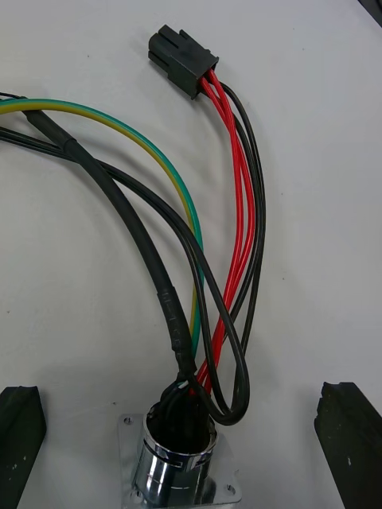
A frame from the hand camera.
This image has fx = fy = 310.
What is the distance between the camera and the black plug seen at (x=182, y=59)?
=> I'd say 11.8 cm.
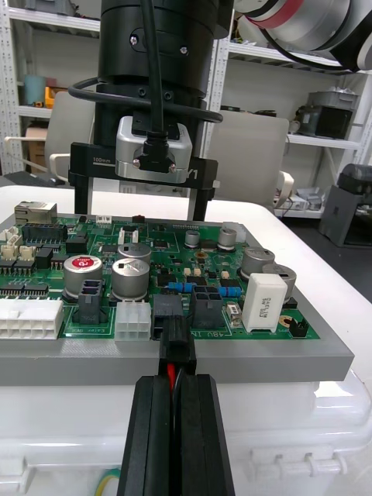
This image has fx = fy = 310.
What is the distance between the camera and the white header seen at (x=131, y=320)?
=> I'd say 12.2 cm.
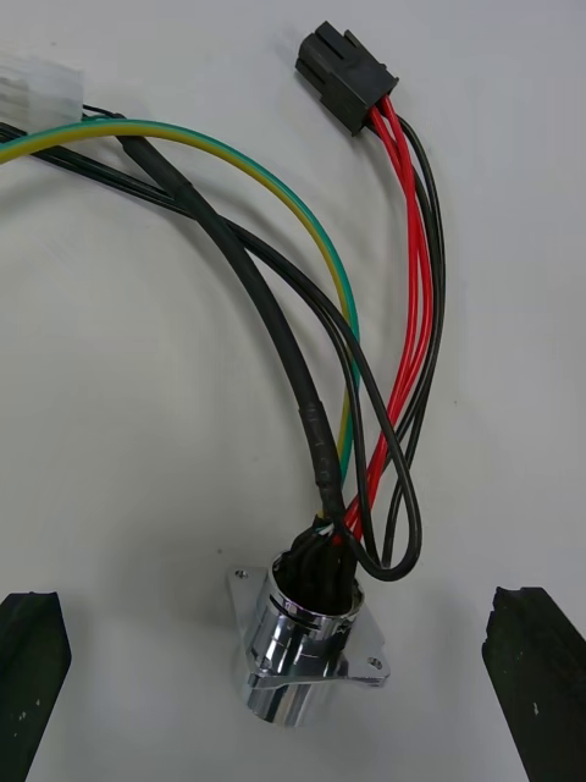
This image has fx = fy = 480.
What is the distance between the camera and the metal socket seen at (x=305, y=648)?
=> I'd say 9.9 cm.
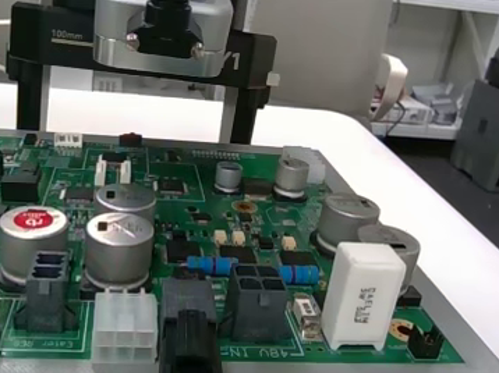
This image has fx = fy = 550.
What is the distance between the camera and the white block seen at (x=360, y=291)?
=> I'd say 12.9 cm.
